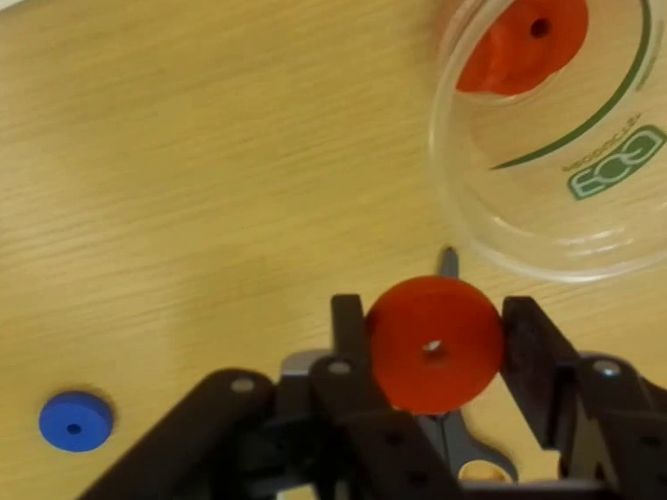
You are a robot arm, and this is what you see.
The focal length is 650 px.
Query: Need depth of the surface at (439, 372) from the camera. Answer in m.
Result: Close to 0.168 m.
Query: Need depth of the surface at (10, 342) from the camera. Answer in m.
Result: Close to 0.327 m.
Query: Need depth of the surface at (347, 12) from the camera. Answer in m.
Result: Close to 0.255 m.
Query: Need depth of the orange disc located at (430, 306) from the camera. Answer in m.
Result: Close to 0.162 m.
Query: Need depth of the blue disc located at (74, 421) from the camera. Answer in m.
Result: Close to 0.346 m.
